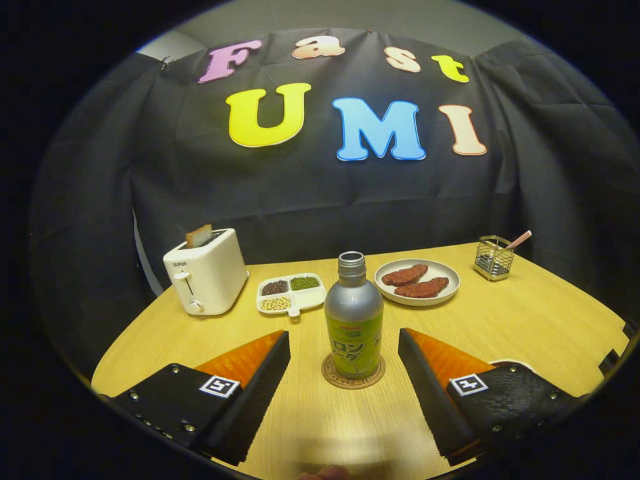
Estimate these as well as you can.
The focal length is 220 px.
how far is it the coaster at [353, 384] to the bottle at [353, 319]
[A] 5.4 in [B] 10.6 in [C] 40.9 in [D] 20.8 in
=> A
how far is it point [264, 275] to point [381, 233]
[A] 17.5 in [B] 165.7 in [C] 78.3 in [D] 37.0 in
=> A
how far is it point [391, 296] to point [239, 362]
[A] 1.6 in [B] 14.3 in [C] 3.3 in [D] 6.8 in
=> B
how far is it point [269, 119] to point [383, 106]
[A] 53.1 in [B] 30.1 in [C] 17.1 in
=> C
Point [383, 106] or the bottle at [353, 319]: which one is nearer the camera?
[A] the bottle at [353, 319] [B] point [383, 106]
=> A
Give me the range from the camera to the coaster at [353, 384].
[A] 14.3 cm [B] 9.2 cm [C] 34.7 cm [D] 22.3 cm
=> D
